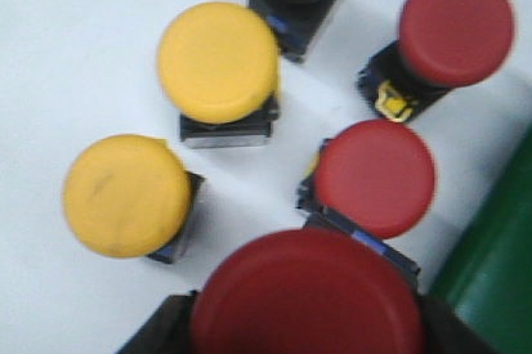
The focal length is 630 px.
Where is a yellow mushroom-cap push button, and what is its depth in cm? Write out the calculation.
Location: (217, 63)
Endpoints: (159, 75), (277, 73)
Apparent span = √((277 - 159)² + (75 - 73)²) = 118 px
Physical span ≈ 3.7 cm
Distance = focal length × physical span / apparent span = 630 × 3.7 / 118 = 19.8 cm
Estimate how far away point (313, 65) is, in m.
0.28
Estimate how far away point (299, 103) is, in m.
0.27
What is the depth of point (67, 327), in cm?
25.8
